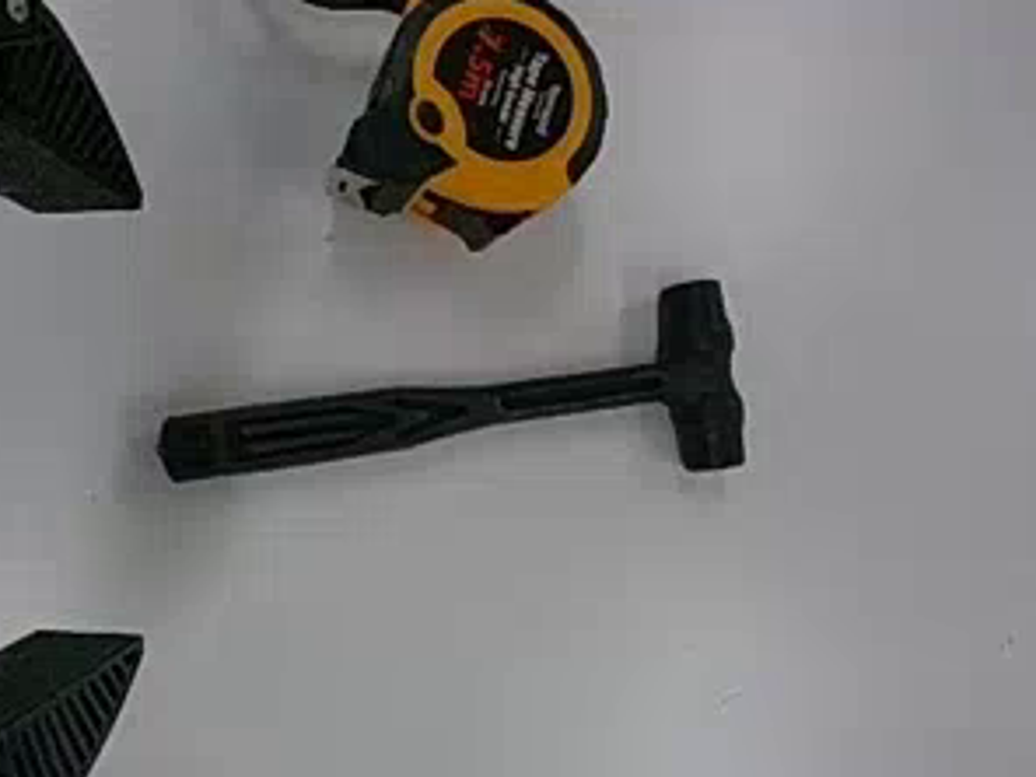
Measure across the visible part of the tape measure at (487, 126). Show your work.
Real size ≈ 8.0 cm
Endpoints: (355, 126), (603, 126)
Size in the image = 603 − 355 = 248 px
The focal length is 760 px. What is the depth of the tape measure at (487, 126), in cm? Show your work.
Depth = focal length × real size / size in the image = 760 × 8.0 / 248 = 24.5 cm
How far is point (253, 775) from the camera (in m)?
0.244
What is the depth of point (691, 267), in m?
0.301
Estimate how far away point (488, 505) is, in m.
0.271
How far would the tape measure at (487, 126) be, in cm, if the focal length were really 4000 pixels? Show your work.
Depth = focal length × real size / size in the image = 4000 × 8.0 / 248 = 129.0 cm
